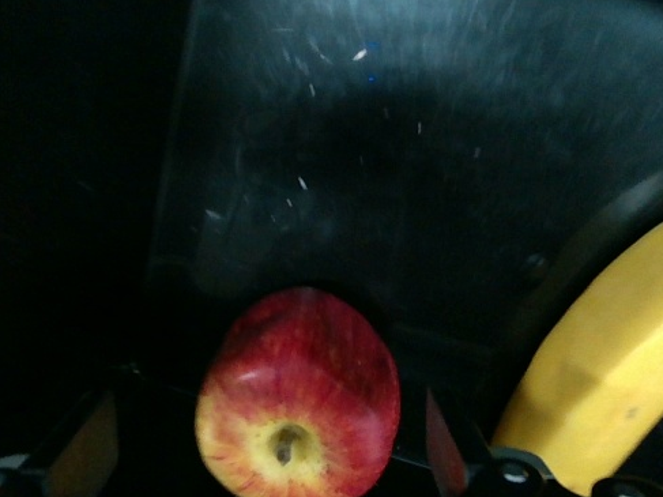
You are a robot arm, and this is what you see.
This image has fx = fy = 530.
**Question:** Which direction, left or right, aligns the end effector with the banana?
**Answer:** Right.

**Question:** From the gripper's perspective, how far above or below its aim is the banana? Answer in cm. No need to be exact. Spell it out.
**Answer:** Two centimetres up.

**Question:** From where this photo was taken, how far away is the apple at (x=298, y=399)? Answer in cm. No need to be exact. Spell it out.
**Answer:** Seventeen centimetres.

